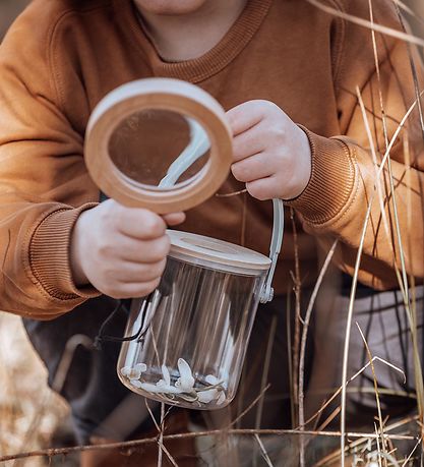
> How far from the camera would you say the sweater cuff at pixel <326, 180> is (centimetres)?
Estimated at 100.1 cm.
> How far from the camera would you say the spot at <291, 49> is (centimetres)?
Estimated at 113.6 cm.
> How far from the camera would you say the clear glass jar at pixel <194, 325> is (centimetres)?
Estimated at 101.4 cm.
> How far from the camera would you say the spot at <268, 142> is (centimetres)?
Estimated at 92.6 cm.
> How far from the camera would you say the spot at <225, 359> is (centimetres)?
Estimated at 101.9 cm.
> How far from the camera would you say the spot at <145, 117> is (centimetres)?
Estimated at 81.2 cm.
